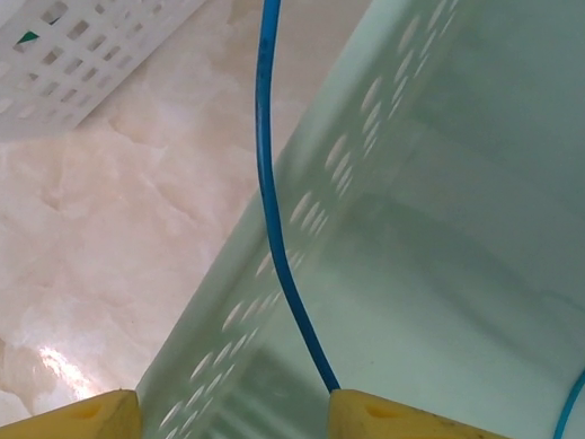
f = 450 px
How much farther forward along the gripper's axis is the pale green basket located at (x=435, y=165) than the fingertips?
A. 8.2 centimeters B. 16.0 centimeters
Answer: A
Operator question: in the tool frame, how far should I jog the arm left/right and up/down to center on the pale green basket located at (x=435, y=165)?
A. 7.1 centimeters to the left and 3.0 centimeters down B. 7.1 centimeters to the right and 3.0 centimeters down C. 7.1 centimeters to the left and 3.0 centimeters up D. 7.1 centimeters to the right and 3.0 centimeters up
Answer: D
